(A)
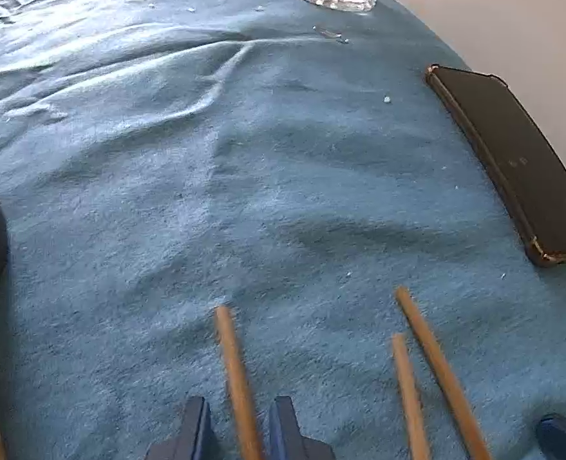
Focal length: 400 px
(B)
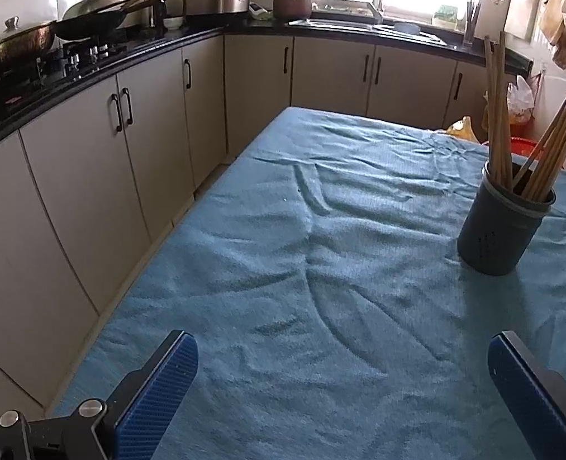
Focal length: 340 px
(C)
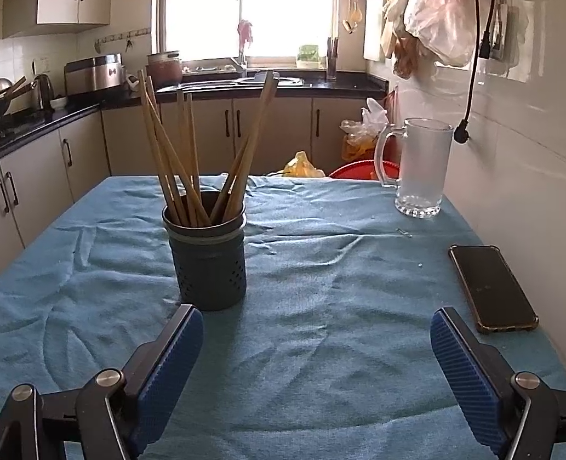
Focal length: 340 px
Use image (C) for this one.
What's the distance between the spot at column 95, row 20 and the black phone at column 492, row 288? Roughly 233.7 cm.
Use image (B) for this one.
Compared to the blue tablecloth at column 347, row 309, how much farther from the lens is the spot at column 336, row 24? Depth difference is 120.9 cm.
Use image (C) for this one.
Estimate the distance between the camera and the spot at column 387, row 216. It's roughly 52.1 cm from the lens.
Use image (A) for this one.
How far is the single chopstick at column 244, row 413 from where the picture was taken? Roughly 11.9 cm from the viewpoint.
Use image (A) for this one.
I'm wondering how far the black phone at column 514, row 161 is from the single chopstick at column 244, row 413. approx 21.6 cm
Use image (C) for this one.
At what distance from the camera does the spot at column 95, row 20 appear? Maybe 156.1 cm.
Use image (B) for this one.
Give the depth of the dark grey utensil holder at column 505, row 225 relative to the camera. Roughly 27.6 cm from the viewpoint.
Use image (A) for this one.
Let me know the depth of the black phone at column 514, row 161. The camera is 21.8 cm from the black phone at column 514, row 161.
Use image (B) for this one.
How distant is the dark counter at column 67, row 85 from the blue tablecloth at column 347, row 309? That's roughly 92.5 cm.
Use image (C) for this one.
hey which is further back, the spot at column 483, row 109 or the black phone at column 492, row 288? The spot at column 483, row 109 is more distant.
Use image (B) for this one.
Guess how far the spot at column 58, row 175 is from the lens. Around 79.8 cm.
